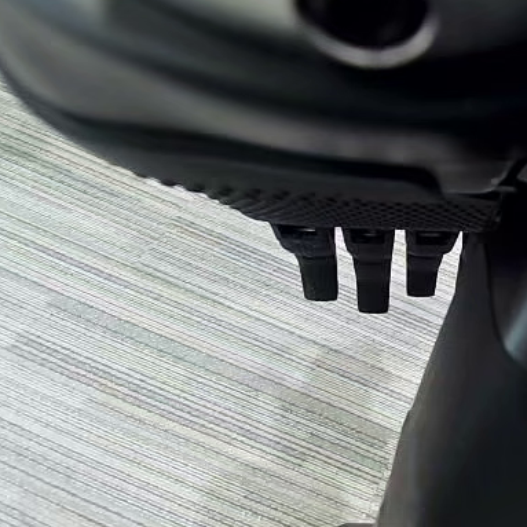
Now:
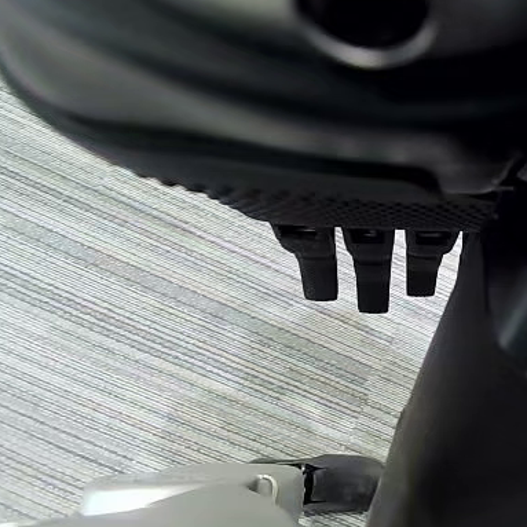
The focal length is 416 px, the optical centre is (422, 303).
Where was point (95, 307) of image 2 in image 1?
[129, 378]
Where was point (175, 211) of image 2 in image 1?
[205, 283]
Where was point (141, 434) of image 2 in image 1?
[167, 504]
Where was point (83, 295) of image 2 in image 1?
[118, 367]
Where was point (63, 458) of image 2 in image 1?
out of view
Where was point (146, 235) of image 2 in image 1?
[178, 308]
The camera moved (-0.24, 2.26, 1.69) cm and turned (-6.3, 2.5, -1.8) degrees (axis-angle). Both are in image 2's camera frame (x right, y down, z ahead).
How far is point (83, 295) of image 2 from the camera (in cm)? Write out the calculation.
Match in image 1: (118, 367)
Lens distortion: small
Corrected for the turn = (118, 367) rotated by (6.3, -2.5, 1.8) degrees = (91, 312)
Disparity in y = 312 − 295 = 17 px
Pixels from centre = 312 − 303 = 9 px
Depth = (focal length × move down − pixels from centre × move ahead) ÷ disparity = (416 × 2.26 − 9 × 1.69) ÷ 17 = (940.16 − 15.21) ÷ 17 = 924.95 ÷ 17 = 54.4 cm
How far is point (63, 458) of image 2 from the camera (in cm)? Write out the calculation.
Match in image 1: out of view, so can't triangulate
Depth ≈ 50.0 cm
